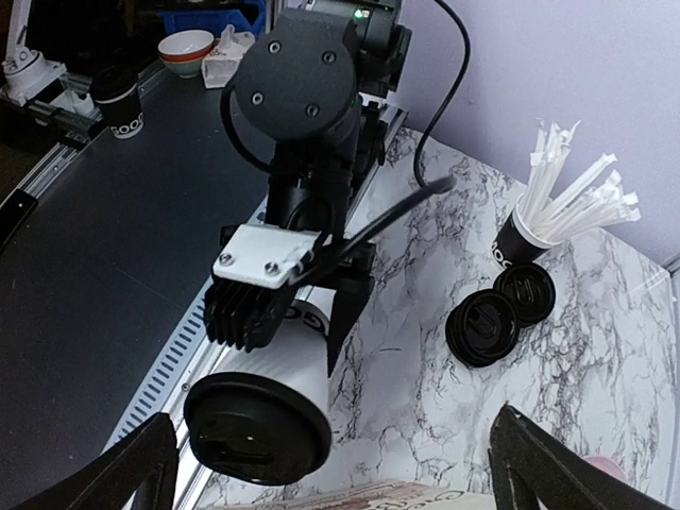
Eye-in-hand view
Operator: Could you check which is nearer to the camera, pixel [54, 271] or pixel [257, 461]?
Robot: pixel [257, 461]
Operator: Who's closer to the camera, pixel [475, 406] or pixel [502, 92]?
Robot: pixel [475, 406]
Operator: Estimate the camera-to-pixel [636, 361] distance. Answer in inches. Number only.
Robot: 18.3
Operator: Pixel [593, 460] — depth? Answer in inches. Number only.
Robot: 14.2
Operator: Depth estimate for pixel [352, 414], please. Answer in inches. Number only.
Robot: 15.5
